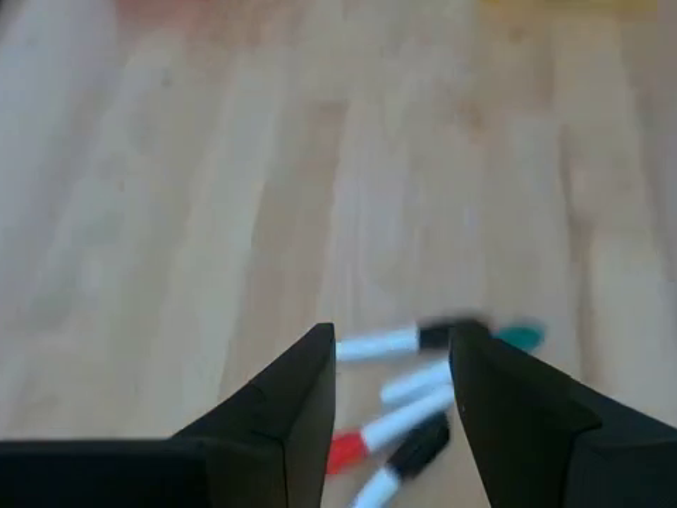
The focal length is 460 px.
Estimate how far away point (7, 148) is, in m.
0.344
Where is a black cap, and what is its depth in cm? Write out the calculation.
Location: (423, 443)
Edge pixels: (395, 473), (448, 420)
Apparent span = sqrt((448 - 395)^2 + (473 - 420)^2) = 75 px
True span ≈ 3.6 cm
Depth = focal length * true span / apparent span = 460 * 3.6 / 75 = 22.1 cm
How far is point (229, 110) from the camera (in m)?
0.333
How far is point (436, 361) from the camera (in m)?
0.240
